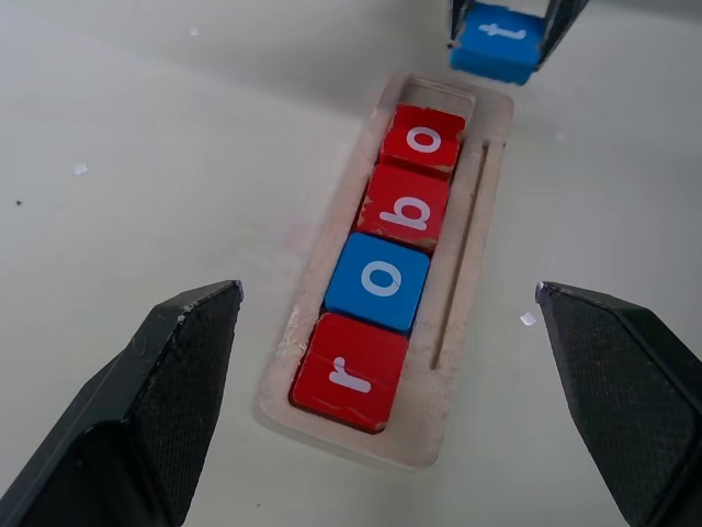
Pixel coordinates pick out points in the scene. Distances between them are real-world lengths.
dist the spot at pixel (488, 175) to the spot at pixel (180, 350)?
15.3 centimetres.

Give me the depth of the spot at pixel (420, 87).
20.7 centimetres.

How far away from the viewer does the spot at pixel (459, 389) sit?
14.8 centimetres.

